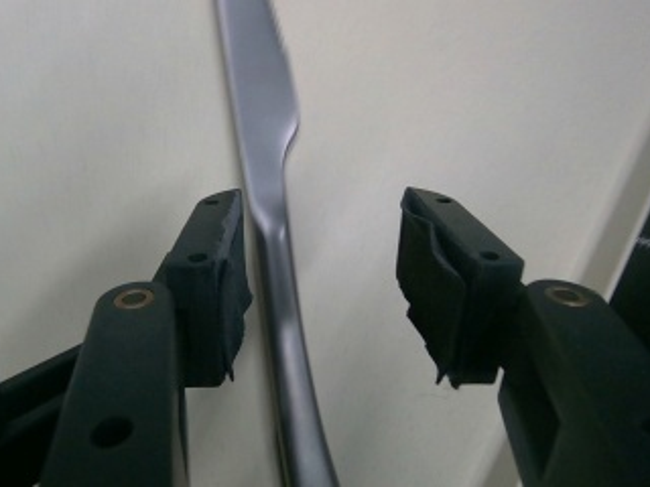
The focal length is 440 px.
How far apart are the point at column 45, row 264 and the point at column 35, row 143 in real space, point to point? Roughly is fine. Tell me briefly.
It's about 3 cm.

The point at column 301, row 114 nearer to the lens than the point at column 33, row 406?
No

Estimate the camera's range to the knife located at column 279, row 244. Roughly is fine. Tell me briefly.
That's 14 cm.

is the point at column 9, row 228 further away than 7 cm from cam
Yes

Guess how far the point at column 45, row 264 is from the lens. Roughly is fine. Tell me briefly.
It's roughly 12 cm from the lens.

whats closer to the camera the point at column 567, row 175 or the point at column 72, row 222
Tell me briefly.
It looks like the point at column 72, row 222 is nearer.

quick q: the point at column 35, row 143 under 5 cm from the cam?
No

